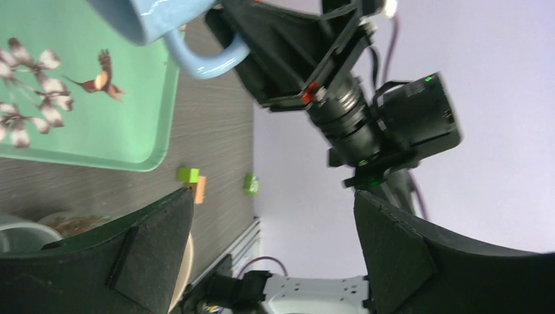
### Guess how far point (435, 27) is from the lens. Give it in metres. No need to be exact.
0.66m

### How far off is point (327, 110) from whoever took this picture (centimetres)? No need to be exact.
25cm

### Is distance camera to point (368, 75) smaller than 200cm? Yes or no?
Yes

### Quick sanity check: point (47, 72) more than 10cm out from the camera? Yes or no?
Yes

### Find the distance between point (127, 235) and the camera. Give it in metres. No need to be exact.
0.08m

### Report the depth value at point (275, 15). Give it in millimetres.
205mm

